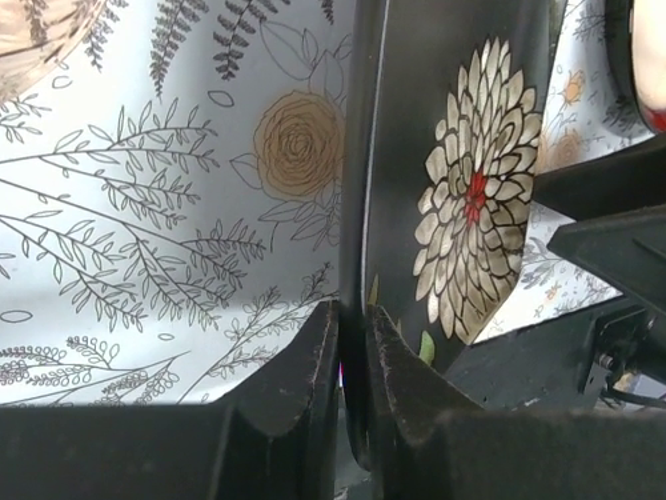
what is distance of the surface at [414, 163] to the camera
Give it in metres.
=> Approx. 0.168 m
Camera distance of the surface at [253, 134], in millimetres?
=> Approx. 181 mm
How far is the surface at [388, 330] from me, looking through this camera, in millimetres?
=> Approx. 119 mm
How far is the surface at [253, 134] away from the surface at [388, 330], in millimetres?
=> Approx. 94 mm
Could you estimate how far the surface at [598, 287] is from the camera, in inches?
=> Approx. 15.5 in
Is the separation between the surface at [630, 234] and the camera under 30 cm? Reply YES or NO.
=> YES
